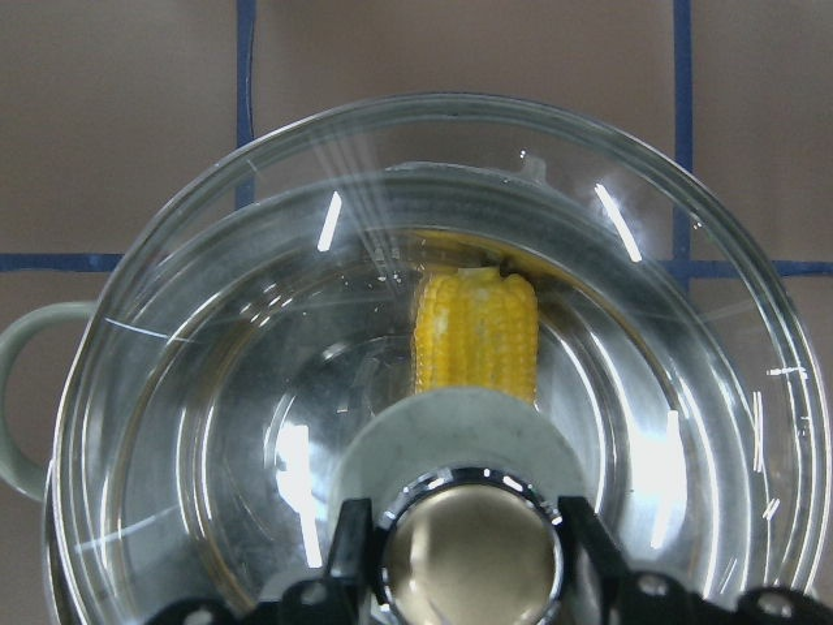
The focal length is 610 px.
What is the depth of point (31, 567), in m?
0.321
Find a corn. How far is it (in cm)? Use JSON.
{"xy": [474, 333], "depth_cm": 23.0}
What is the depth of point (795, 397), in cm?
19.6
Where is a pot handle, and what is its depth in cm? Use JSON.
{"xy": [27, 392], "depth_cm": 31.9}
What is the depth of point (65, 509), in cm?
18.8
